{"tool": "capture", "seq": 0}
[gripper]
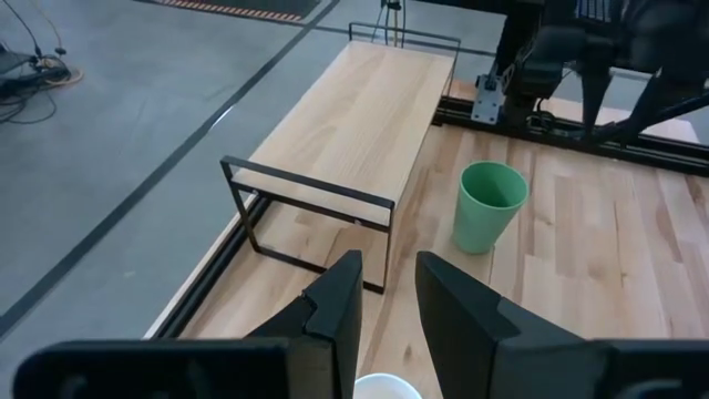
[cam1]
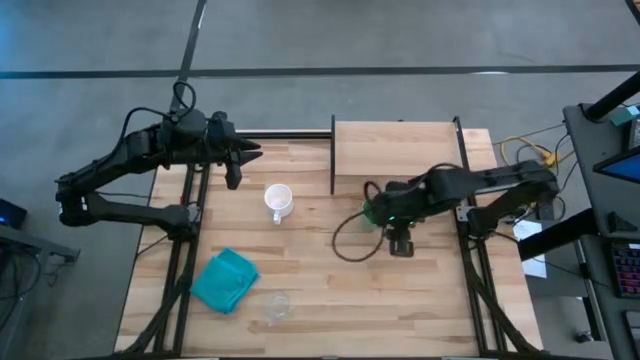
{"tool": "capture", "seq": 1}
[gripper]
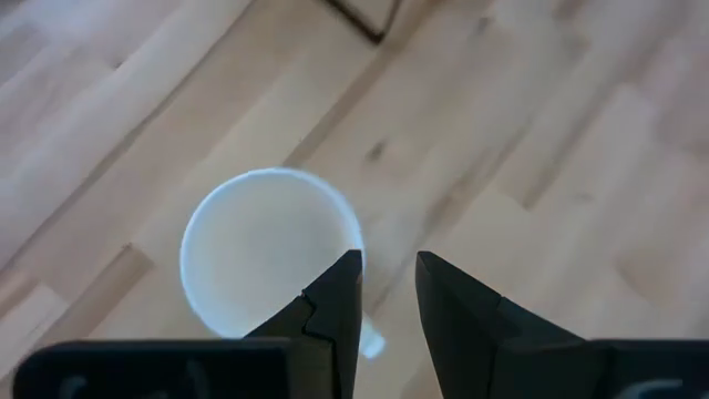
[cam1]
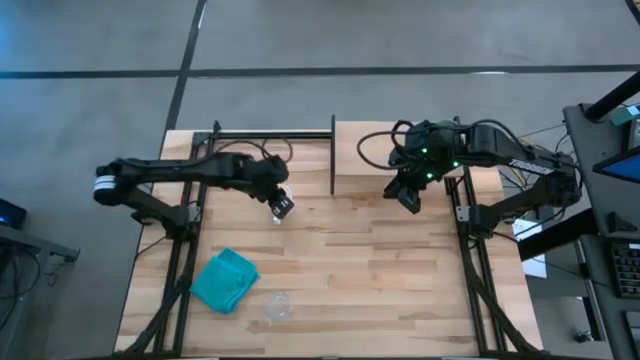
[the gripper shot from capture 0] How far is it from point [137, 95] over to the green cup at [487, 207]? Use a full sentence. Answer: The 3D distance between point [137, 95] and the green cup at [487, 207] comes to 2.643 meters.
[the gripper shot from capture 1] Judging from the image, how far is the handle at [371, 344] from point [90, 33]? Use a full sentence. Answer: The segment joining the handle at [371, 344] and point [90, 33] has a length of 0.301 meters.
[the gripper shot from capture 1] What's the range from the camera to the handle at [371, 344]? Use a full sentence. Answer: The depth at the handle at [371, 344] is 0.265 meters.
